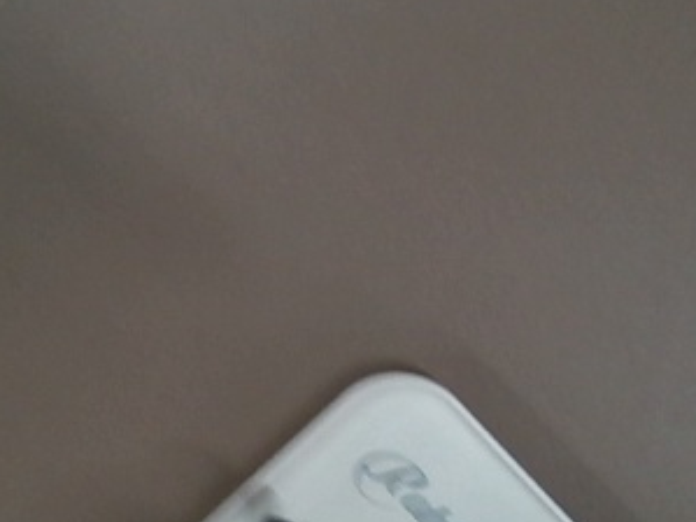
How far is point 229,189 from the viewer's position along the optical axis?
0.405 meters

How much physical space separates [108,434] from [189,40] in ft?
0.603

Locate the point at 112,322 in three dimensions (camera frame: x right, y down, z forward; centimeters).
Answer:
(-10.9, 2.9, 41.0)

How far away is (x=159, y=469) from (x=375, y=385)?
0.358 ft

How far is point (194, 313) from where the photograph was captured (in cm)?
40.9

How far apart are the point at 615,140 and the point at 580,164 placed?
18mm

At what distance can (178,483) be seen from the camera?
414 millimetres

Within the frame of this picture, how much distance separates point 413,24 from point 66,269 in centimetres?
19.1

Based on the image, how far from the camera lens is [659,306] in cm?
40.3

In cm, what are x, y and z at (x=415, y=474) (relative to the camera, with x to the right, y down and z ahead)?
(3.0, 9.6, 40.7)

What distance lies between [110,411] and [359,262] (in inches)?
5.30

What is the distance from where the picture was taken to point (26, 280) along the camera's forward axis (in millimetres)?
410

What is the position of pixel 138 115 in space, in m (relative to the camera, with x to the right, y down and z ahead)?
(-0.095, -0.065, 0.403)

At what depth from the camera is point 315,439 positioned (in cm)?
40.4

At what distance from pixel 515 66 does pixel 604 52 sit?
3.8cm

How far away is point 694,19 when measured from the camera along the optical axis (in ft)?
1.294

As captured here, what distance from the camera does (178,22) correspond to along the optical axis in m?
0.400

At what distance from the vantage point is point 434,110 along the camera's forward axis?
400 mm
